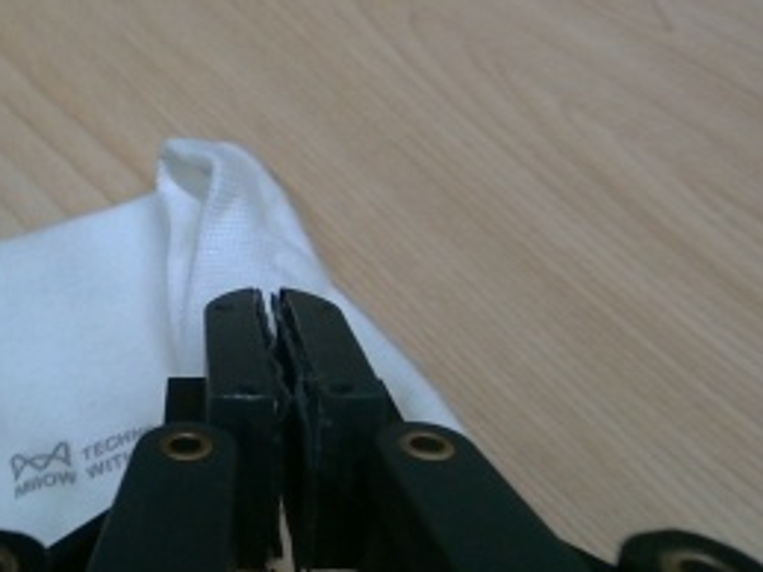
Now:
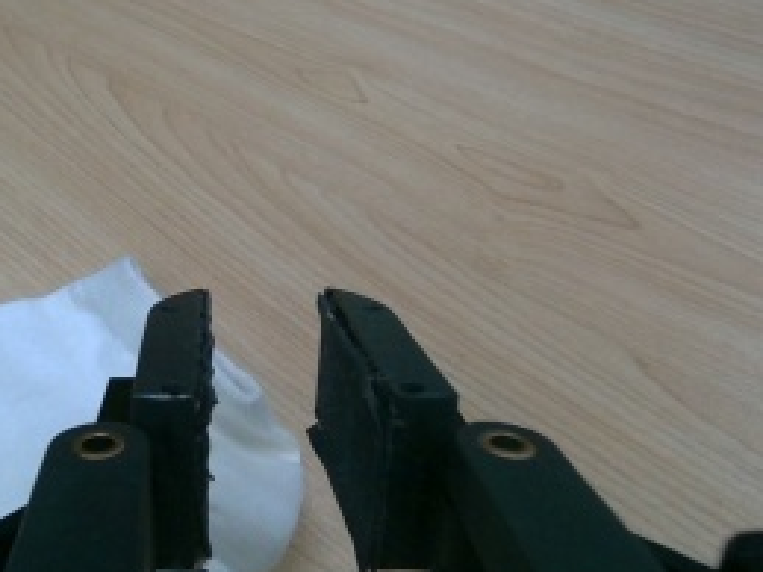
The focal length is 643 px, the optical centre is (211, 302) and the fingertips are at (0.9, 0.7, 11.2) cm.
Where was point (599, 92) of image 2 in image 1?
out of view
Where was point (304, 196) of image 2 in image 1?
[593, 139]
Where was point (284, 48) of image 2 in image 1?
out of view
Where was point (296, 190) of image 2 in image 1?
[581, 130]
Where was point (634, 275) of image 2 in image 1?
out of view
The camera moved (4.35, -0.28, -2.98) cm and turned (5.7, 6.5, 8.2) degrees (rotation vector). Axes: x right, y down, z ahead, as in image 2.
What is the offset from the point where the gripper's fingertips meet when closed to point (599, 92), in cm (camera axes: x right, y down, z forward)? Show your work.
Same point in image 1: out of view, so can't triangulate
Estimated depth ≈ 23.8 cm
Right of the camera ≈ 14.5 cm
Down from the camera ≈ -7.9 cm
From the fingertips = (right, down, depth) - fingertips = (14.5, -7.9, 23.8) - (0.9, 0.7, 11.2) = (13.6, -8.6, 12.6) cm
Between the fingers? no
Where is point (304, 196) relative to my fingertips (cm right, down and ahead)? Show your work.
Same point in image 1: (593, 139)
Lens distortion: small
Without the rotation = (593, 139) rotated by (-5.7, -6.5, -8.2) degrees = (473, 169)
Disparity in x = 473 - 304 = 169 px
Pixels from centre = 473 - 211 = 262 px
Depth = (focal length × move right - pixels from centre × move ahead) / disparity = (643 × 4.35 - 262 × (-2.98)) / 169 = (2797.05 - (-780.76)) / 169 = 3577.81 / 169 = 21.2 cm
Right of the camera = (x - centre x) × depth / focal length = (304 - 211) × 21.2 / 643 = 3.1 cm
Down from the camera = (y - centre y) × depth / focal length = (196 - 302) × 21.2 / 643 = -3.5 cm
From the fingertips = (right, down, depth) - fingertips = (3.1, -3.5, 21.2) - (0.9, 0.7, 11.2) = (2.2, -4.2, 10.0) cm
Between the fingers? no
